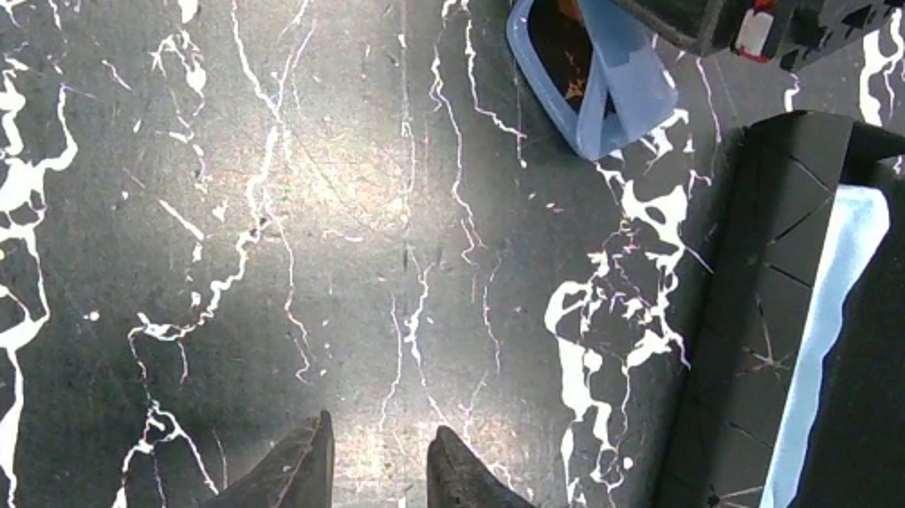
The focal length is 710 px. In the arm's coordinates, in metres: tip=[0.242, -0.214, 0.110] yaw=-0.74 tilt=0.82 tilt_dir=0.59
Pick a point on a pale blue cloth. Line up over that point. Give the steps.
Pale blue cloth: at (860, 218)
Going straight down, the gripper lands at: (312, 383)
Offset right in the image ≈ 0.204 m
Offset up in the image ≈ 0.059 m
Image right, in the arm's axes = (cos(yaw), sin(yaw)) = (cos(-0.74), sin(-0.74)) = (0.738, -0.674)
Image up, in the arm's axes = (-sin(yaw), cos(yaw)) = (0.674, 0.738)
Move = offset right × image right + offset up × image up = 0.204 × (0.738, -0.674) + 0.059 × (0.674, 0.738) = (0.190, -0.094) m
New position = tip + move = (0.242, -0.214) + (0.190, -0.094) = (0.432, -0.308) m
Length of the move = √(0.190² + (-0.094)²) = 0.212 m
Lined up before the move (within 0.02 m)? 0.212 ≥ 0.02, so no
